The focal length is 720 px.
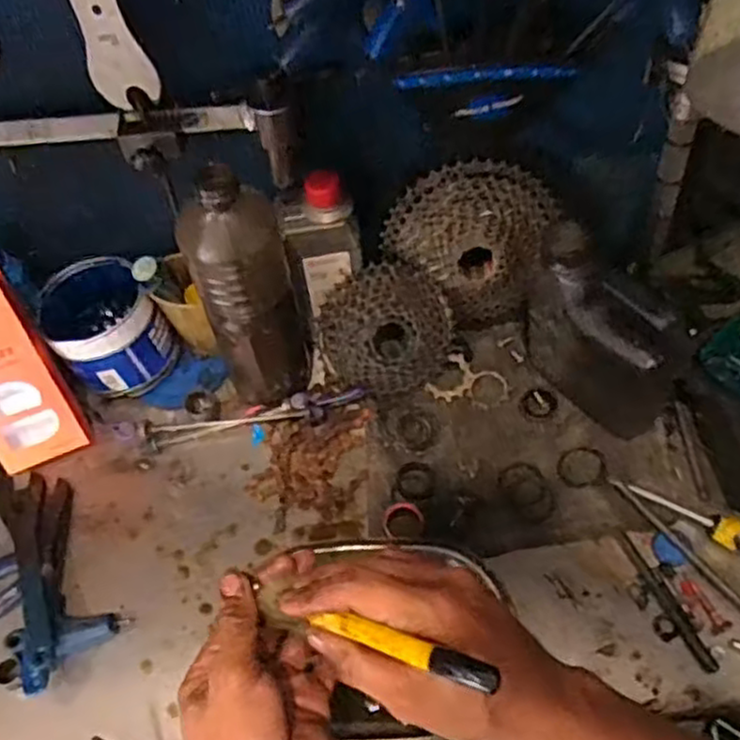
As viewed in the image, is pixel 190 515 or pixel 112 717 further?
pixel 190 515

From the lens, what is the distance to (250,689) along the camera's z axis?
389 millimetres

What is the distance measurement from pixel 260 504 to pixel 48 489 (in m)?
0.20

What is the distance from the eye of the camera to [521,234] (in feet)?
2.12

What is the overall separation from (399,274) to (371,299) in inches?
1.49

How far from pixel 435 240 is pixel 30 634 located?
46.4 centimetres

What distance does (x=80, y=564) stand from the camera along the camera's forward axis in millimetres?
617

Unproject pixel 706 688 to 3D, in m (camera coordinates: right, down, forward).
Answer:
(0.253, 0.240, 0.541)

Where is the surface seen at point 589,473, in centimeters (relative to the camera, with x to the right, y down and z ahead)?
(19.3, 9.1, 63.4)

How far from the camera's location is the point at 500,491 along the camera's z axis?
627 mm

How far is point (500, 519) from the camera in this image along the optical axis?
61.4 cm

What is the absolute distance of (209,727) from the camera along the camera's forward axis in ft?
1.23

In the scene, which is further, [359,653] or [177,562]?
[177,562]

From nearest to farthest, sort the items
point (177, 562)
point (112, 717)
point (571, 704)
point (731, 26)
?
1. point (731, 26)
2. point (571, 704)
3. point (112, 717)
4. point (177, 562)

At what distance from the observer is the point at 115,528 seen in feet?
2.10

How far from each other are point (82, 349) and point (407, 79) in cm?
36.1

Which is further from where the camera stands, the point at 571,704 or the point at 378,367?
the point at 378,367

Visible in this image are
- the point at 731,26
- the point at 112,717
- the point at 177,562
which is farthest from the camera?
the point at 177,562

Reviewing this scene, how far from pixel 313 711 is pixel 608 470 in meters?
0.34

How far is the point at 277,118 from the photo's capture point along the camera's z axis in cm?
54.7

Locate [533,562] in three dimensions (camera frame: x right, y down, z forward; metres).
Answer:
(0.137, 0.160, 0.602)

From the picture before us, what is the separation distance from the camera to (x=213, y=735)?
0.37 metres

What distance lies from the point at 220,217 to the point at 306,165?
4.53 inches
